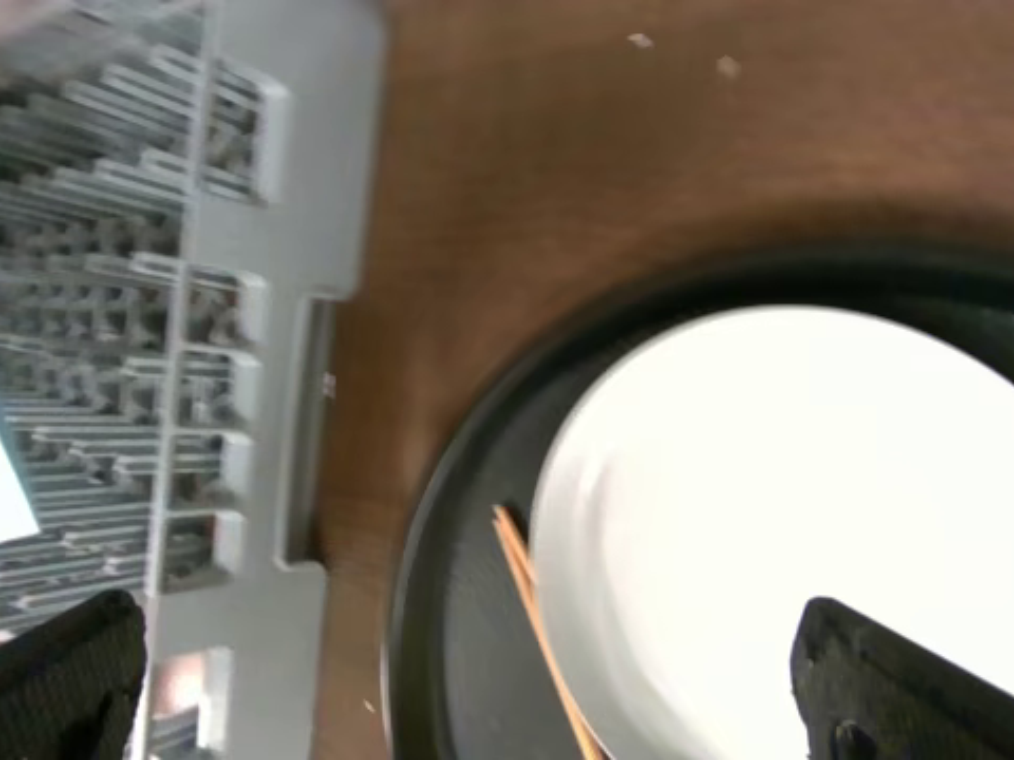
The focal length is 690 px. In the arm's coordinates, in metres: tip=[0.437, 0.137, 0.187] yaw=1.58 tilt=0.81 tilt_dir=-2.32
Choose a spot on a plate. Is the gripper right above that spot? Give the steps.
Plate: at (801, 457)
Where the gripper would land: (783, 517)
Gap right in the picture ≈ 0.007 m
Gap up in the picture ≈ 0.022 m
Picture right, in the arm's axes = (cos(yaw), sin(yaw)) = (cos(1.58), sin(1.58)) = (-0.009, 1.000)
Picture up, in the arm's axes = (-sin(yaw), cos(yaw)) = (-1.000, -0.009)
Move = gap right × picture right + gap up × picture up = 0.007 × (-0.009, 1.000) + 0.022 × (-1.000, -0.009) = (-0.022, 0.007) m
Target = tip + move = (0.437, 0.137) + (-0.022, 0.007) = (0.415, 0.144) m
Distance to move = √((-0.022)² + 0.007²) = 0.023 m
Lined up (within 0.02 m)? 0.023 ≥ 0.02, so no
